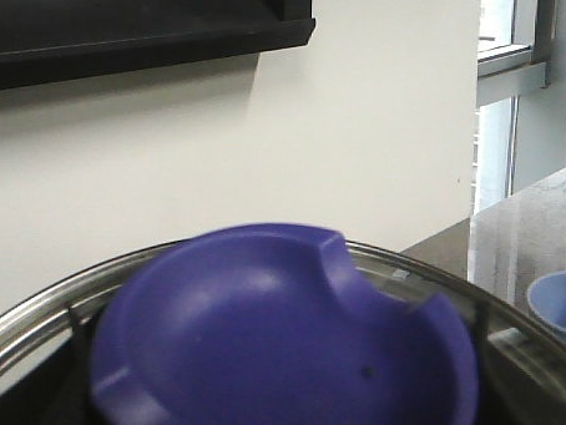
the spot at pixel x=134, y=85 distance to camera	50.8 centimetres.
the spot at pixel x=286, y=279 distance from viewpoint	11.9 centimetres.
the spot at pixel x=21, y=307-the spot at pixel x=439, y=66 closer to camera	The spot at pixel x=21, y=307.
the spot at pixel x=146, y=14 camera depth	44.8 centimetres.
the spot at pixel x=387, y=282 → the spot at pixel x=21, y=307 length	10.9 centimetres.
